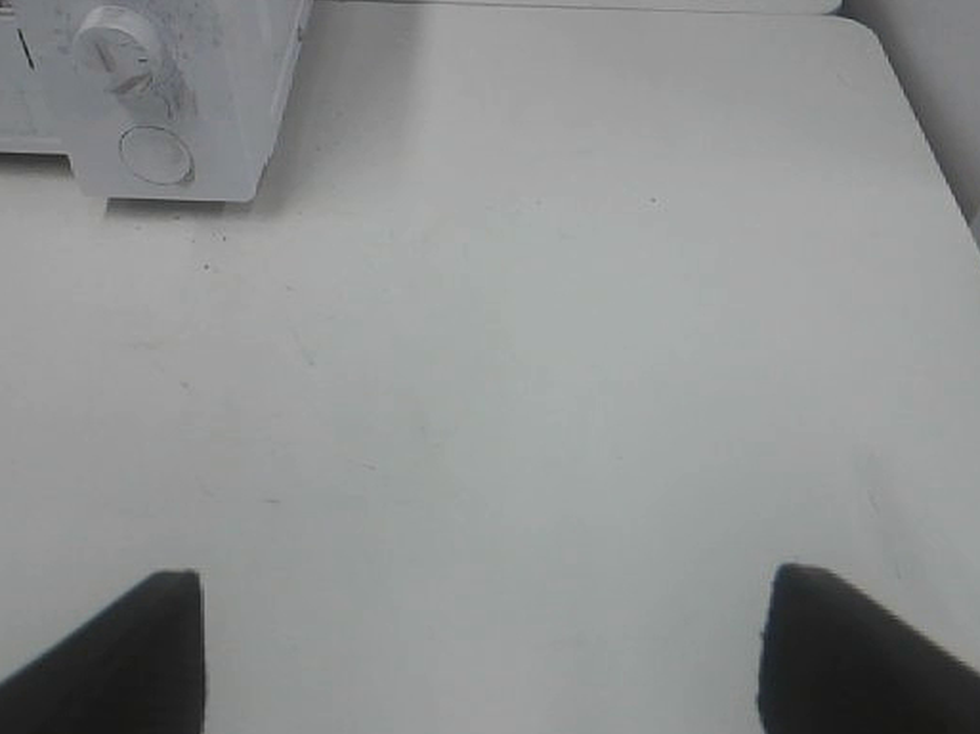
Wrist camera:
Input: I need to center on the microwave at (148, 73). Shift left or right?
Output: Left
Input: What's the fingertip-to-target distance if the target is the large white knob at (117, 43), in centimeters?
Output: ~39.3 cm
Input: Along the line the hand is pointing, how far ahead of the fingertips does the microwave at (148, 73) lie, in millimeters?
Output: ~364 mm
